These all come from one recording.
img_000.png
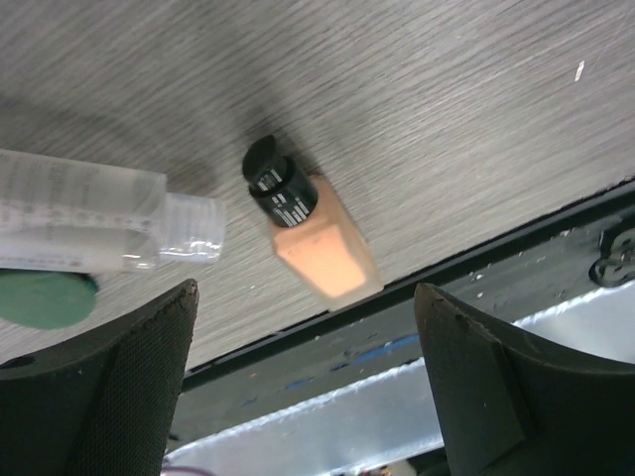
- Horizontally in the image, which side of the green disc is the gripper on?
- Right.
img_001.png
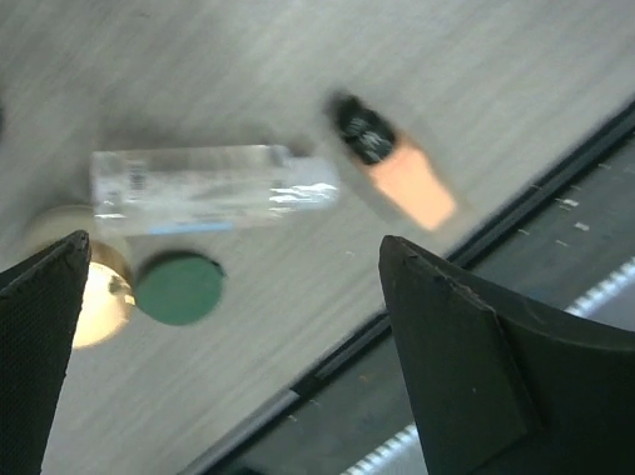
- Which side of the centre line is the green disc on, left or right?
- Left.
